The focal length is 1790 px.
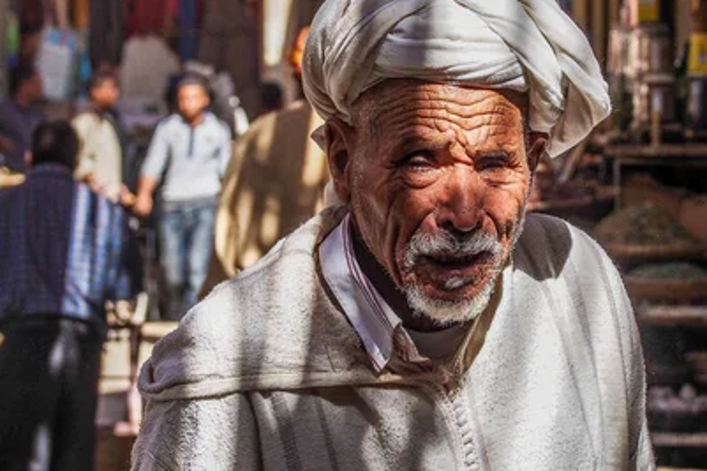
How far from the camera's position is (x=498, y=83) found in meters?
2.14

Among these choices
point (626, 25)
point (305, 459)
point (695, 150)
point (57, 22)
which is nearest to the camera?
point (305, 459)

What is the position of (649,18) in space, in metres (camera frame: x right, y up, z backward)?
(1.14, 0.83, -6.83)

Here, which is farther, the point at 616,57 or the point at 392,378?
the point at 616,57

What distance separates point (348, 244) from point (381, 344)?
163 mm

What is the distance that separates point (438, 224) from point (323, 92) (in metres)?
0.27

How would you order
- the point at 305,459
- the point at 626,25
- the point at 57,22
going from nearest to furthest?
the point at 305,459, the point at 626,25, the point at 57,22

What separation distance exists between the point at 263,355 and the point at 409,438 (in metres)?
0.20

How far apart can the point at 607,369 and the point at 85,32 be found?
44.9 ft

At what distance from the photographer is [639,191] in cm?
670

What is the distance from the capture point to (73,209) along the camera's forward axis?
6.99 metres

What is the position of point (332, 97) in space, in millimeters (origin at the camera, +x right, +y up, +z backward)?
(-26, 171, -2217)

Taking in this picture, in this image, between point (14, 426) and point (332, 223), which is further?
point (14, 426)

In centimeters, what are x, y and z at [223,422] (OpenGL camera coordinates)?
(-15, -22, -207)

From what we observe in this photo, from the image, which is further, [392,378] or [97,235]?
[97,235]

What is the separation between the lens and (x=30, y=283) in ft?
22.7

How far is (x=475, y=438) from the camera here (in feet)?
7.02

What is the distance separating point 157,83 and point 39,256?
8.41 meters

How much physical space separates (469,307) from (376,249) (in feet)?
0.45

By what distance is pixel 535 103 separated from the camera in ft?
7.21

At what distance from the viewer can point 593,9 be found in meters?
12.0

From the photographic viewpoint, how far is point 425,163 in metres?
2.14

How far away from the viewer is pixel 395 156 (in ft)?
7.04
